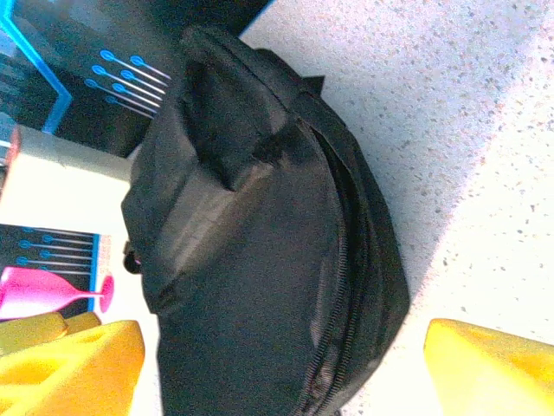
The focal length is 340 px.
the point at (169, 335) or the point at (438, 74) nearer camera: The point at (438, 74)
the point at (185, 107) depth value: 34 cm
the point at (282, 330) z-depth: 25 cm
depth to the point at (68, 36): 49 cm
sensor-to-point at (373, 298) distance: 21 cm
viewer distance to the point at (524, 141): 21 cm
